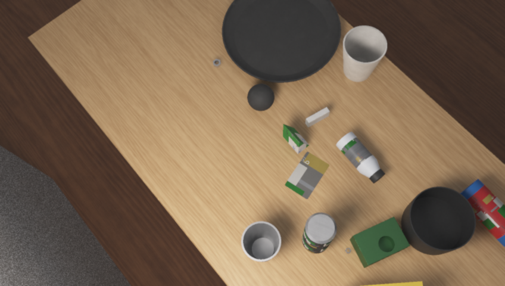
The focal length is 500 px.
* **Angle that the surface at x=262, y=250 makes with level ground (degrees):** 0
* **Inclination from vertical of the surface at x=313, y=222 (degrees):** 90
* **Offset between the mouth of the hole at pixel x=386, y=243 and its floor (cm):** 2
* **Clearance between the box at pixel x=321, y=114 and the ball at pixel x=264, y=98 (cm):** 8
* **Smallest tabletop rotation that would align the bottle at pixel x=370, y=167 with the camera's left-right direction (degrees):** 53
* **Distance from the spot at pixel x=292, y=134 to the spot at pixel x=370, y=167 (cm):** 16
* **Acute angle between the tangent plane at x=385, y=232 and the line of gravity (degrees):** 90
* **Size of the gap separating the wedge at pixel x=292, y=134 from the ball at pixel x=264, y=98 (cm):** 6
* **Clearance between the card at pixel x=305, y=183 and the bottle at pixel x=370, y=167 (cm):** 4
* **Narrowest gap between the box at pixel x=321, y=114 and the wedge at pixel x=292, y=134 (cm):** 2
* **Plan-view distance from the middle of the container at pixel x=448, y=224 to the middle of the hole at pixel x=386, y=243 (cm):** 11
